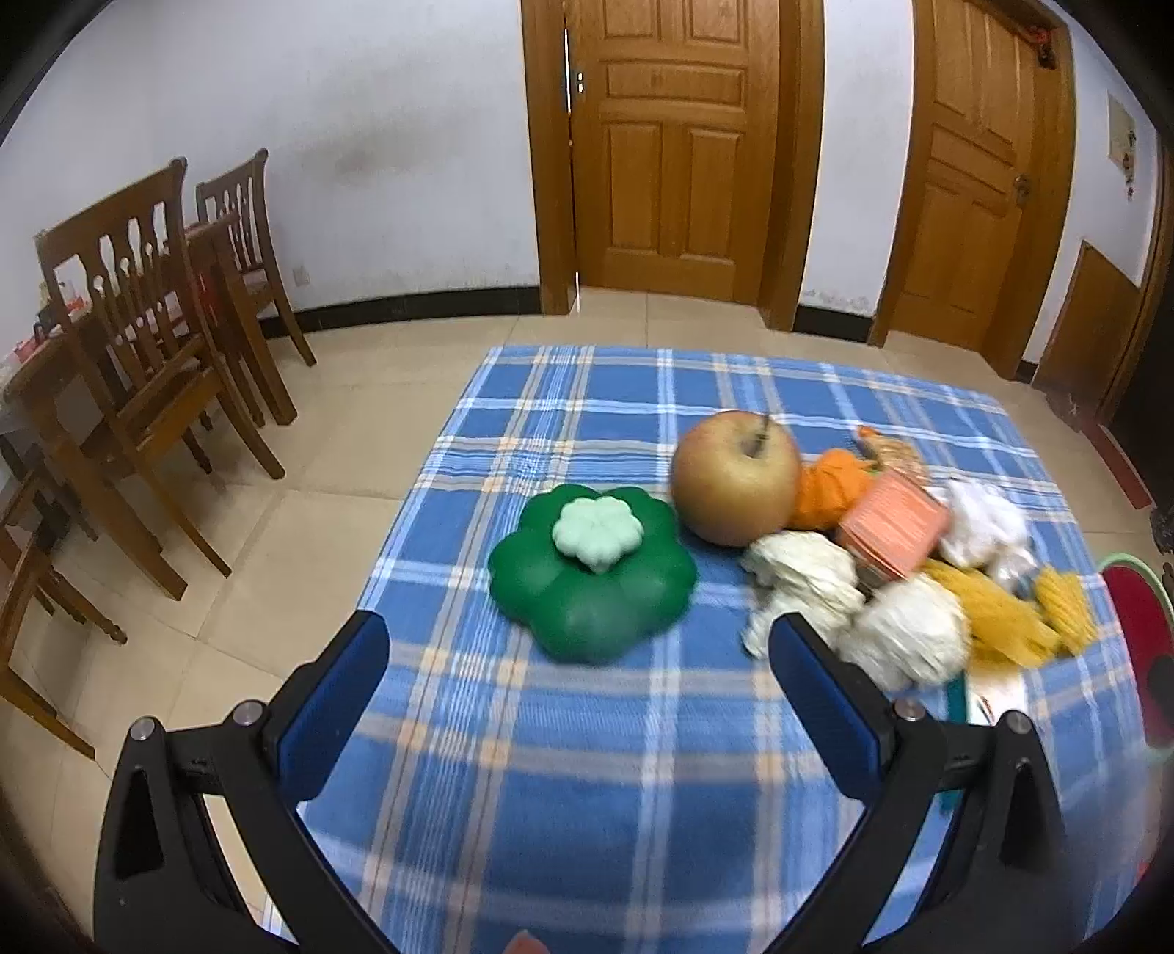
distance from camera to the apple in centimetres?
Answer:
19.7
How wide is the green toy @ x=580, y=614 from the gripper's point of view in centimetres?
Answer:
9.2
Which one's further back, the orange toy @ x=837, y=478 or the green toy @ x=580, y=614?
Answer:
orange toy
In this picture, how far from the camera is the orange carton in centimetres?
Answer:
17.5
